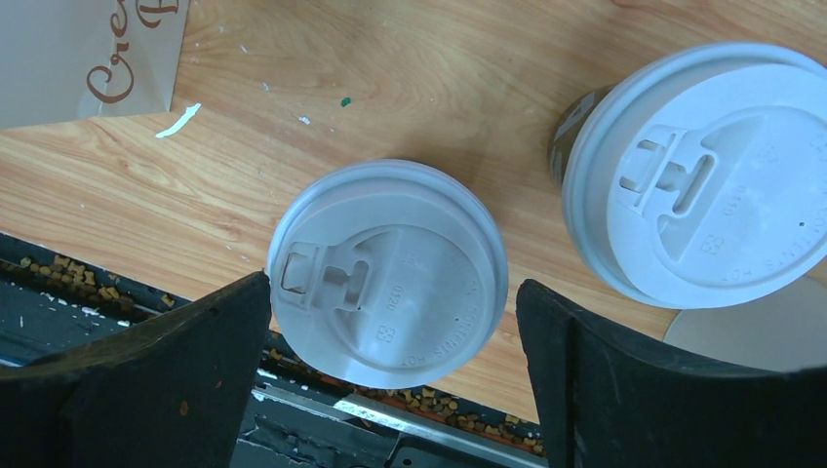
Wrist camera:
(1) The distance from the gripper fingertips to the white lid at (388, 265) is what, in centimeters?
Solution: About 1.0 centimeters from the white lid at (388, 265).
